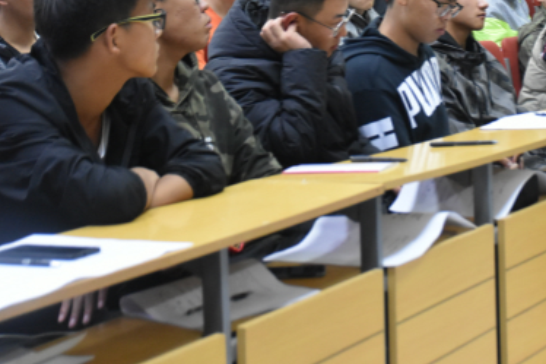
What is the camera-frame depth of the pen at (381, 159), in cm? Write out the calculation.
Edges: (349, 158), (406, 159)
Real size parallel to the image plane ~ 12.4 cm
Apparent size = sqrt((406 - 349)**2 + (159 - 158)**2) = 57 px
Focal length ~ 1350 px
Distance = focal length * real size / apparent size = 1350 * 12.4 / 57 = 293.7 cm
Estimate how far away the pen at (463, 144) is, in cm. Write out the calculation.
Edges: (429, 144), (496, 142)
Real size parallel to the image plane ~ 15.9 cm
Apparent size = sqrt((496 - 429)**2 + (144 - 142)**2) = 67 px
Distance = focal length * real size / apparent size = 1350 * 15.9 / 67 = 320.4 cm
